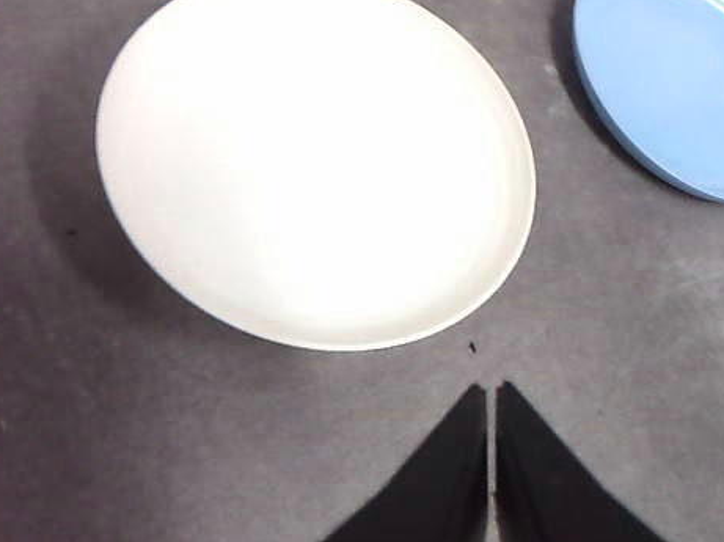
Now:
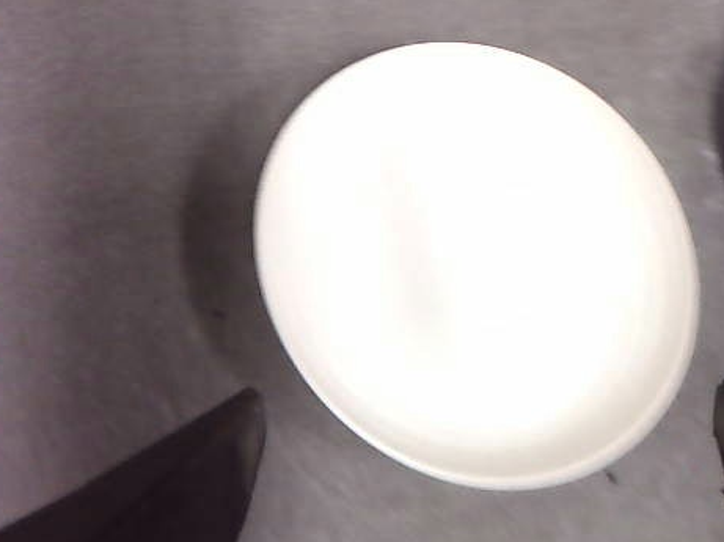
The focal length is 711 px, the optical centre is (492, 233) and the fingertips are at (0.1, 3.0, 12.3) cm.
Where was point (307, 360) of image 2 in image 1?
[159, 258]
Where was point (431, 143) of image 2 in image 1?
[278, 64]
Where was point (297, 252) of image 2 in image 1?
[145, 165]
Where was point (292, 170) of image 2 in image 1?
[135, 85]
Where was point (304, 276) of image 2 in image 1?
[154, 187]
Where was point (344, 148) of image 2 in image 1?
[188, 69]
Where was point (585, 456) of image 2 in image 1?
[439, 321]
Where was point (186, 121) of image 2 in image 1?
[25, 59]
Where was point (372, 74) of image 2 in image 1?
out of view
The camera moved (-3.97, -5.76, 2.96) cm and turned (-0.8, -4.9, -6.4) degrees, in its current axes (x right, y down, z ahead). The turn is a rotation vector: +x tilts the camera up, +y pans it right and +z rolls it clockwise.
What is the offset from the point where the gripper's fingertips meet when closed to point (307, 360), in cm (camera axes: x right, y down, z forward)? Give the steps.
In image 1: (159, 258)
Lens distortion: small
Without the rotation = (159, 258) rotated by (0.8, 4.9, 6.4) degrees = (230, 215)
Parallax in y = 215 - 360 = -145 px
Pixels from centre = 215 - 233 = -18 px
Depth = (focal length · move down - pixels from centre · move ahead) / parallax = (711 · (-5.76) - (-18) · 2.96) / (-145) = (-4095.36 - (-53.28)) / (-145) = -4042.08 / (-145) = 27.9 cm
Right of the camera = (x - centre x) · depth / focal length = (307 - 492) · 27.9 / 711 = -7.3 cm
Down from the camera = (y - centre y) · depth / focal length = (360 - 233) · 27.9 / 711 = 5.0 cm
From the fingertips = (right, down, depth) - fingertips = (-7.3, 5.0, 27.9) - (0.1, 3.0, 12.3) = (-7.4, 2.0, 15.6) cm
Would closing now pinch that exact spot? no
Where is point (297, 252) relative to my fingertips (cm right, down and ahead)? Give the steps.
In image 1: (145, 165)
Lens distortion: small
Without the rotation = (145, 165) rotated by (0.8, 4.9, 6.4) degrees = (227, 124)
Parallax in y = 124 - 252 = -128 px
Pixels from centre = 124 - 233 = -109 px
Depth = (focal length · move down - pixels from centre · move ahead) / parallax = (711 · (-5.76) - (-109) · 2.96) / (-128) = (-4095.36 - (-322.64)) / (-128) = -3772.72 / (-128) = 29.5 cm
Right of the camera = (x - centre x) · depth / focal length = (297 - 492) · 29.5 / 711 = -8.1 cm
Down from the camera = (y - centre y) · depth / focal length = (252 - 233) · 29.5 / 711 = 0.8 cm
From the fingertips = (right, down, depth) - fingertips = (-8.1, 0.8, 29.5) - (0.1, 3.0, 12.3) = (-8.2, -2.2, 17.2) cm
Would closing now pinch that exact spot? no
